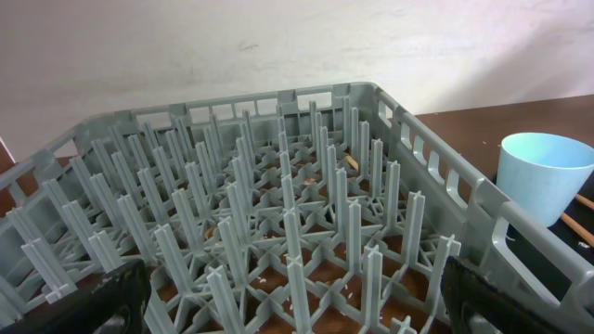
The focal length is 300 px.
### Point to any rack pegs. Don't guess: give "unknown" if it isn't shown.
column 290, row 219

### Locate a blue cup and estimate the distance from the camera (millimetres). Don't guess: give "unknown" if it isn't shown.
column 548, row 177, 279 millimeters

